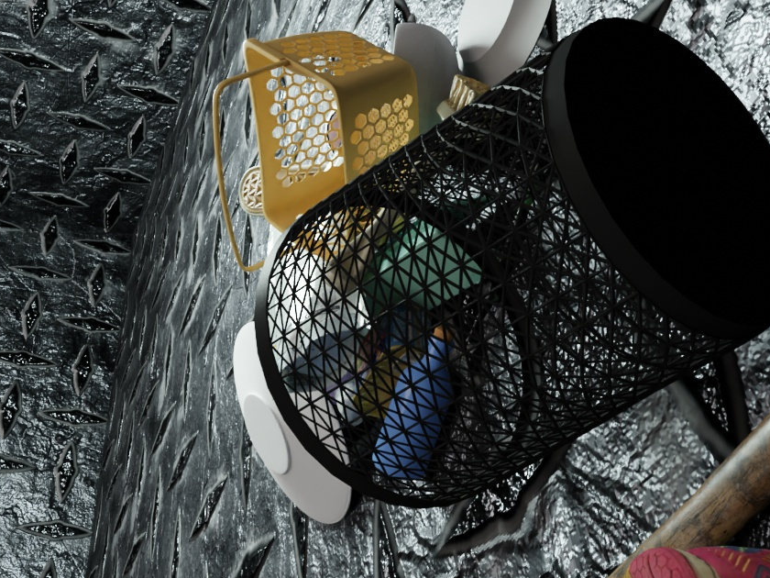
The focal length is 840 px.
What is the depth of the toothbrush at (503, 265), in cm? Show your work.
Edge pixels: (517, 185), (530, 368)
Physical size across the view ≈ 14.7 cm
Size in pixels = sqrt((530 - 517)^2 + (368 - 185)^2) = 183 px
Distance = focal length * physical size / size in pixels = 840 * 14.7 / 183 = 67.5 cm
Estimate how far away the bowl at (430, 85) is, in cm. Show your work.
Edge pixels: (402, 22), (435, 125)
Physical size across the view ≈ 10.4 cm
Size in pixels = sqrt((435 - 402)^2 + (125 - 22)^2) = 108 px
Distance = focal length * physical size / size in pixels = 840 * 10.4 / 108 = 80.9 cm
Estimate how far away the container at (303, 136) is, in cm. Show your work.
Edge pixels: (252, 38), (252, 271)
Physical size across the view ≈ 19.7 cm
Size in pixels = 271 - 38 = 233 px
Distance = focal length * physical size / size in pixels = 840 * 19.7 / 233 = 71.0 cm
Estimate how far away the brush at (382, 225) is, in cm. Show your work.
Edge pixels: (475, 78), (334, 288)
Physical size across the view ≈ 19.9 cm
Size in pixels = sqrt((475 - 334)^2 + (288 - 78)^2) = 253 px
Distance = focal length * physical size / size in pixels = 840 * 19.9 / 253 = 66.1 cm
